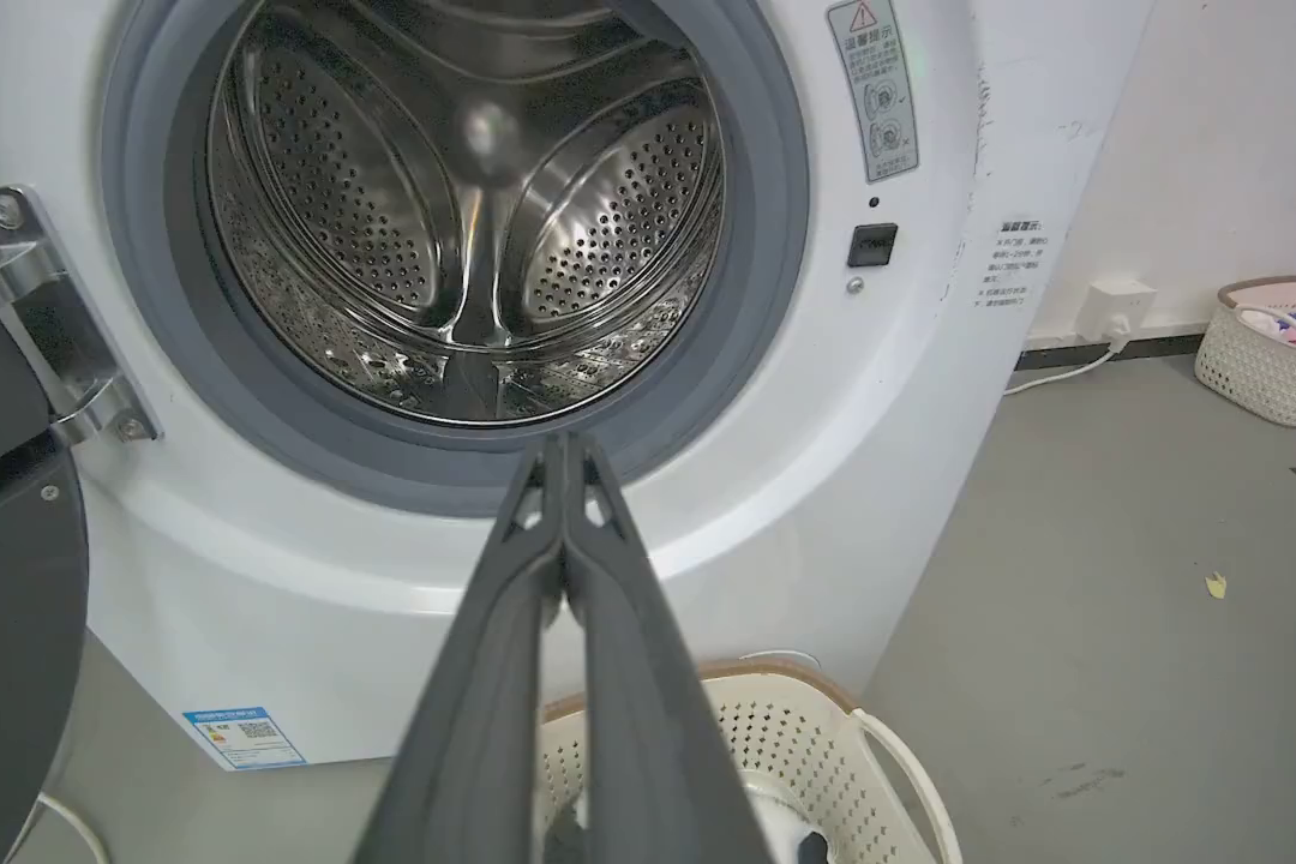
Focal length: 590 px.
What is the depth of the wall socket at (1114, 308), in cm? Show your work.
Physical span: about 10.8 cm
Opposite edges: (1100, 342), (1128, 278)
Span in pixels = sqrt((1128 - 1100)^2 + (342 - 278)^2) = 70 px
Distance from the camera = focal length * physical span / span in pixels = 590 * 10.8 / 70 = 91.0 cm
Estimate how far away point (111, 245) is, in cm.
27.1
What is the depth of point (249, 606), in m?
0.398
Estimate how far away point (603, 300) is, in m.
0.716
